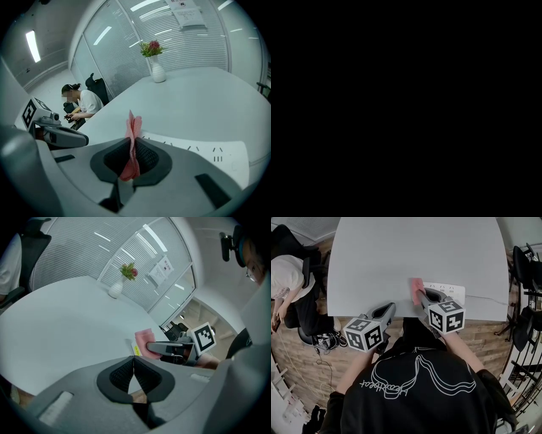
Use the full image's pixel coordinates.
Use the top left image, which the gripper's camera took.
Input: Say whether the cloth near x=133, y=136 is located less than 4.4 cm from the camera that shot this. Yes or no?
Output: No.
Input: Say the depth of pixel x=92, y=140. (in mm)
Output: 210 mm.
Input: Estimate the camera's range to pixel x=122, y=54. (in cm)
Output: 89.9 cm.
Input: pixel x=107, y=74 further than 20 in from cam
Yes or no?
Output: Yes.
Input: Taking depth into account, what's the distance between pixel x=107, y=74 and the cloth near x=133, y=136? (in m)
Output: 1.560 m.
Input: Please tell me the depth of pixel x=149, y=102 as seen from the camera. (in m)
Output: 0.283 m.
